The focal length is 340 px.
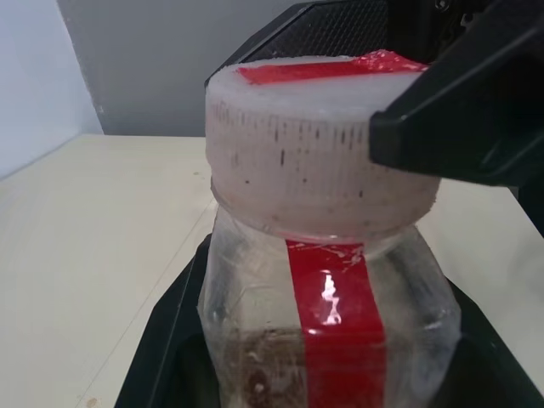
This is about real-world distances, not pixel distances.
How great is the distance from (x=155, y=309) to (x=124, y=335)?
0.854ft

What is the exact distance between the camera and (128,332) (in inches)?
11.36

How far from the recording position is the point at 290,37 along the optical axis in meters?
0.086

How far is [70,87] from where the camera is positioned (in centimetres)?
68.6

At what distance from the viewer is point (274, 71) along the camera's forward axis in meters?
0.066

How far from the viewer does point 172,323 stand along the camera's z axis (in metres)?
0.062

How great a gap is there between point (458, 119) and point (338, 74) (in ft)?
0.079

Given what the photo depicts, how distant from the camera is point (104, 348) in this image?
10.91 inches

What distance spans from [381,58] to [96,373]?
11.66 inches

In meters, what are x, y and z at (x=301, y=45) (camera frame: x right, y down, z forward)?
(0.008, -0.042, 0.087)

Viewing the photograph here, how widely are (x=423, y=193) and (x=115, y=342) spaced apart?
0.969 ft

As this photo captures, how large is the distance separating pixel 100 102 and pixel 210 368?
2.685 feet

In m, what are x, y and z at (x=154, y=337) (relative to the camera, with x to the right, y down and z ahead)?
(-0.021, 0.024, 0.061)

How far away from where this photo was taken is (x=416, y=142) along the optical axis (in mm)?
54

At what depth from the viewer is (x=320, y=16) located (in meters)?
0.088

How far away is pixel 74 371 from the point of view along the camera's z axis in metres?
0.262

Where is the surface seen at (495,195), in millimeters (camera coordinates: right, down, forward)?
(287, -13, 428)

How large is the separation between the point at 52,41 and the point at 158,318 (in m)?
0.768
